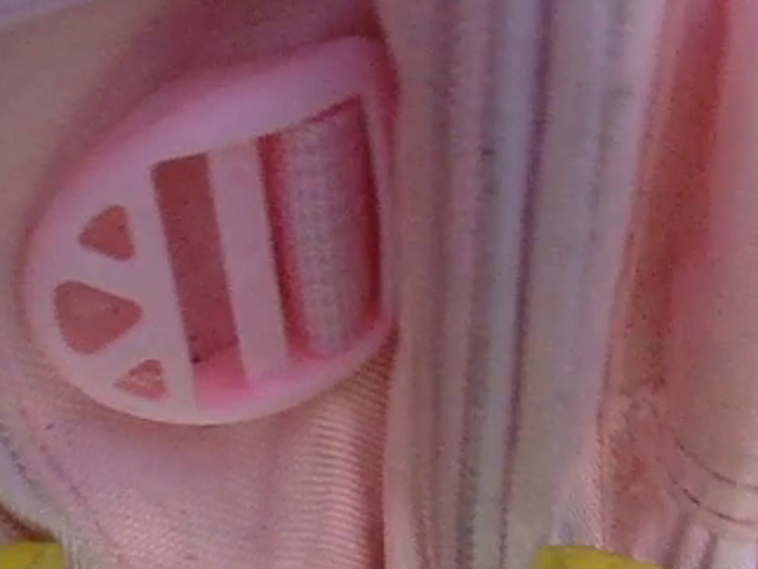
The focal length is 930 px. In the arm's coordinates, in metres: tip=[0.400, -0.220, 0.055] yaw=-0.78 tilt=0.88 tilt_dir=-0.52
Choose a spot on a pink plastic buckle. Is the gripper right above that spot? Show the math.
Pink plastic buckle: at (208, 273)
Spot straight below the gripper: (233, 499)
Gap right in the image ≈ -0.006 m
Gap up in the image ≈ 0.028 m
Image right, in the arm's axes = (cos(yaw), sin(yaw)) = (cos(-0.78), sin(-0.78)) = (0.711, -0.703)
Image up, in the arm's axes = (-sin(yaw), cos(yaw)) = (0.703, 0.711)
Move = gap right × image right + gap up × image up = -0.006 × (0.711, -0.703) + 0.028 × (0.703, 0.711) = (0.015, 0.024) m
Goal = tip + move = (0.400, -0.220) + (0.015, 0.024) = (0.415, -0.196) m
Length of the move = √(0.015² + 0.024²) = 0.028 m
Lined up (within 0.02 m)? 0.028 ≥ 0.02, so no
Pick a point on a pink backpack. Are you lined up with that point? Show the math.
Pink backpack: at (361, 156)
Spot straight below the gripper: (233, 499)
Gap right in the image ≈ 0.007 m
Gap up in the image ≈ 0.038 m
Image right, in the arm's axes = (cos(yaw), sin(yaw)) = (cos(-0.78), sin(-0.78)) = (0.711, -0.703)
Image up, in the arm's axes = (-sin(yaw), cos(yaw)) = (0.703, 0.711)
Move = gap right × image right + gap up × image up = 0.007 × (0.711, -0.703) + 0.038 × (0.703, 0.711) = (0.032, 0.022) m
Goal = tip + move = (0.400, -0.220) + (0.032, 0.022) = (0.432, -0.198) m
Length of the move = √(0.032² + 0.022²) = 0.039 m
Lined up (within 0.02 m)? 0.039 ≥ 0.02, so no
